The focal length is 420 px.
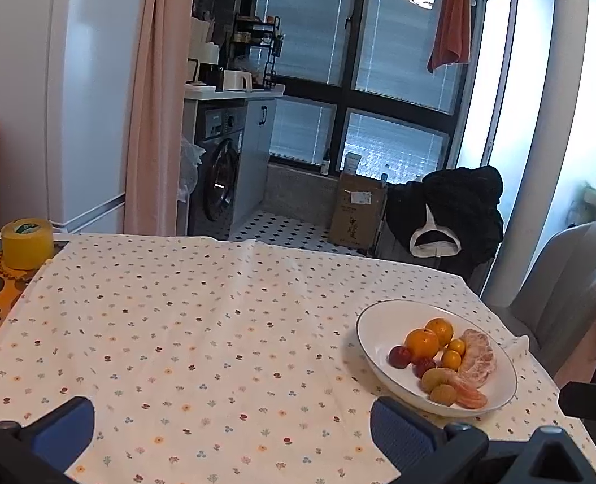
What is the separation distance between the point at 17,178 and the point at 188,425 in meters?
0.951

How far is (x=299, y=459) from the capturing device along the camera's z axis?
313 millimetres

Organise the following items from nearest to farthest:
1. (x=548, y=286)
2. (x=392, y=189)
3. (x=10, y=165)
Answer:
(x=10, y=165) → (x=548, y=286) → (x=392, y=189)

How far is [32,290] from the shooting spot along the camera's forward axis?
0.427m

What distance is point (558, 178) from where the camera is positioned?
1244mm

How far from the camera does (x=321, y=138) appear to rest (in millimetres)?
2984

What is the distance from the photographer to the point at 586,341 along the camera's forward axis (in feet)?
3.564

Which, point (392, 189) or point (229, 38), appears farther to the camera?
point (229, 38)

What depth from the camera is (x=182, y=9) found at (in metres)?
1.190

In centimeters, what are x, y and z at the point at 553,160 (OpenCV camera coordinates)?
(88.8, -30.8, 124.1)

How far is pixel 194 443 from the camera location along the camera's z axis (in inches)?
12.05

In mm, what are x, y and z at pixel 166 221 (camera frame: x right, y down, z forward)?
(-468, -81, 1461)

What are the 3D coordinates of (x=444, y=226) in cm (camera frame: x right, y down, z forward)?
(49.7, -6.4, 136.5)

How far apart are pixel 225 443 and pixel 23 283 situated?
0.354m

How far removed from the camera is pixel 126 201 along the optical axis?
4.214ft

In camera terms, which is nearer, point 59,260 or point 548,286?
point 59,260

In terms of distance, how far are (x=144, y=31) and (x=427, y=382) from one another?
1.213m

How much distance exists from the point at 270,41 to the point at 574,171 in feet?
7.031

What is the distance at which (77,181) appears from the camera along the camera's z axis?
1.008 m

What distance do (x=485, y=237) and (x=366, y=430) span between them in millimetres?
1124

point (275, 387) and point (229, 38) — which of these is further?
point (229, 38)

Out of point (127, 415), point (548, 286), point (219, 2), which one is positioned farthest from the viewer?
point (219, 2)

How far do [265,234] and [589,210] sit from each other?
190.8 cm
